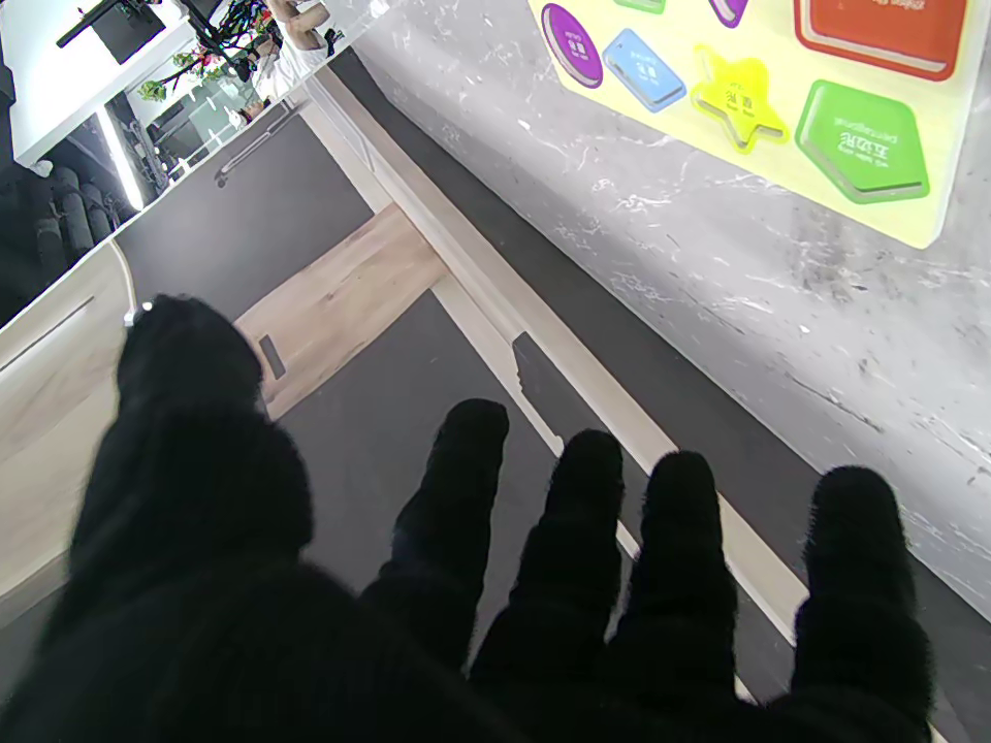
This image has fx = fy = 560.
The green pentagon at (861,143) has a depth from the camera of 7 inches.
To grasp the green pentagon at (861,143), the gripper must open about 2 inches.
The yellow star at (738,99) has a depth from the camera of 9 inches.
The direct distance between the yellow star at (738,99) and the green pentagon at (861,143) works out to 2 inches.
